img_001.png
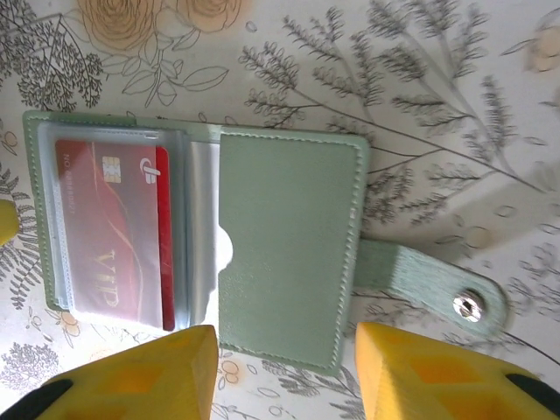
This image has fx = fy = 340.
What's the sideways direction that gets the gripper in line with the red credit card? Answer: Left
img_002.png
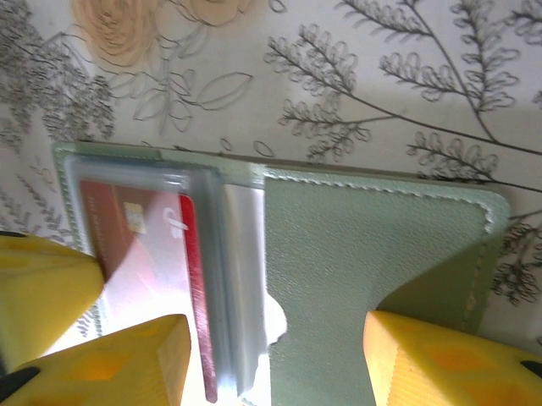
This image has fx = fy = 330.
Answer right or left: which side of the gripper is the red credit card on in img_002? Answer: Left
